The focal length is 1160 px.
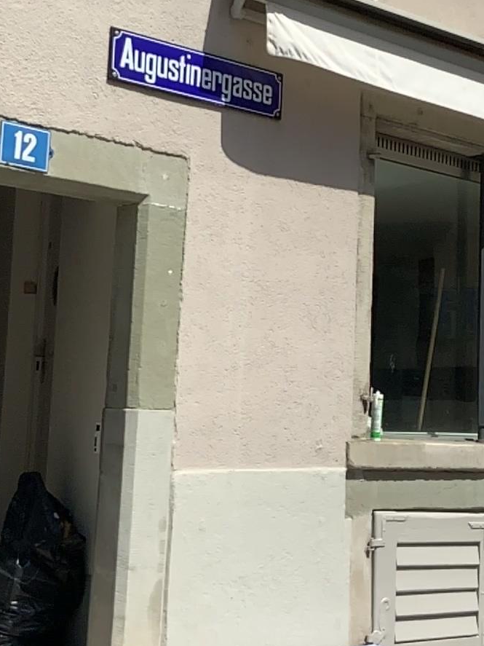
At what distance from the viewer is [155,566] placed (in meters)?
4.64

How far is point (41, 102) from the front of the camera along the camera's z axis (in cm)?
431

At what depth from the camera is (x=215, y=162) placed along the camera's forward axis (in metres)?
4.85

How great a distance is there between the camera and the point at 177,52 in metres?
4.68

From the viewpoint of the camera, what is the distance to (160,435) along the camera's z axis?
4645 mm

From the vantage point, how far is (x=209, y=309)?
483 cm

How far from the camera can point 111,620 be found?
4.68 meters
